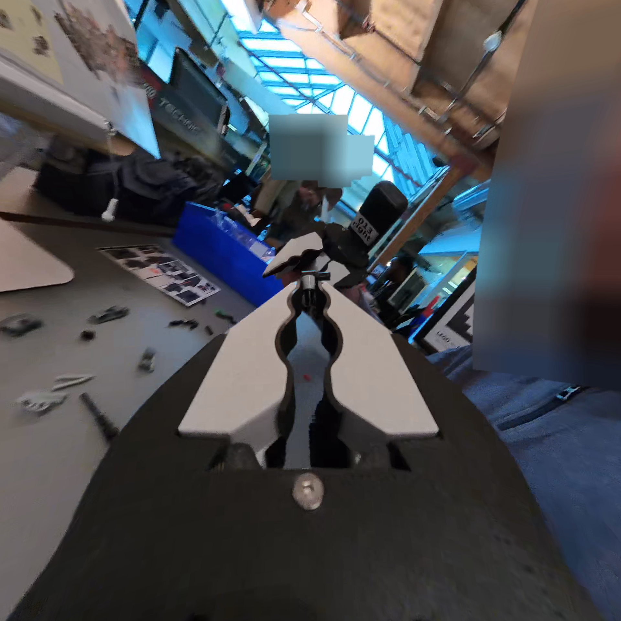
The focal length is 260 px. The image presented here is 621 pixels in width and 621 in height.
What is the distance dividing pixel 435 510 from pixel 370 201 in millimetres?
311

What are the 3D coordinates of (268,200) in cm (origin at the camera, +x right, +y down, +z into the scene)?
(-30.9, -80.7, 190.8)

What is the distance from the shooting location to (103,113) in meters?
0.270

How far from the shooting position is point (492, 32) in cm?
254.2

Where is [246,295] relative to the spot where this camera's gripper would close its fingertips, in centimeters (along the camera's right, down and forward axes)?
(-14.9, -2.0, 45.7)

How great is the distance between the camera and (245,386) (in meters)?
0.075

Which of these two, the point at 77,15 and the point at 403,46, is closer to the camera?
the point at 77,15

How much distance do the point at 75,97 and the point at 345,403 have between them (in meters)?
0.359

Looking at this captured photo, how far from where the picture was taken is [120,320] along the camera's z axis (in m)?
0.312

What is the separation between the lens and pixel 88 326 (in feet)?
0.908

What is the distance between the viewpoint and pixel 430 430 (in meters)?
0.063

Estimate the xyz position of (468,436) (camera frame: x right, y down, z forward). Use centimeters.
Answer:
(3.8, 3.0, 6.2)

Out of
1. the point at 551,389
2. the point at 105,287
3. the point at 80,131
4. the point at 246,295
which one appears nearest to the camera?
the point at 80,131

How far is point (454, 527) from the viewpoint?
0.146ft

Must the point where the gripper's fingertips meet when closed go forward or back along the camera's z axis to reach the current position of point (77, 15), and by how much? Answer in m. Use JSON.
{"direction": "forward", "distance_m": 0.103}

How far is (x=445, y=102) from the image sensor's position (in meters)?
3.593

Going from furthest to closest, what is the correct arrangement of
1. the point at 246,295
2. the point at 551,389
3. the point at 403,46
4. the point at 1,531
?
the point at 403,46
the point at 246,295
the point at 551,389
the point at 1,531

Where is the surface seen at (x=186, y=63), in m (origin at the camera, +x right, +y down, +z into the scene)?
(-0.309, -0.619, 0.652)

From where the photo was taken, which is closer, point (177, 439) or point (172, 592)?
point (172, 592)

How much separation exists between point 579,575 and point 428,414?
238 mm

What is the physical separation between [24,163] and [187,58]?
1.524ft

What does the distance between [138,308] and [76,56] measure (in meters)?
0.259

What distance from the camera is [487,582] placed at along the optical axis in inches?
1.54

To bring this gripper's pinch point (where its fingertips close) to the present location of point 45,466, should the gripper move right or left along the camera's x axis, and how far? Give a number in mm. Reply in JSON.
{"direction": "left", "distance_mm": 172}

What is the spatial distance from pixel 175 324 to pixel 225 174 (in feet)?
1.777

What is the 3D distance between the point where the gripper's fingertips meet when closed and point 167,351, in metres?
0.253

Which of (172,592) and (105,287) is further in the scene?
(105,287)
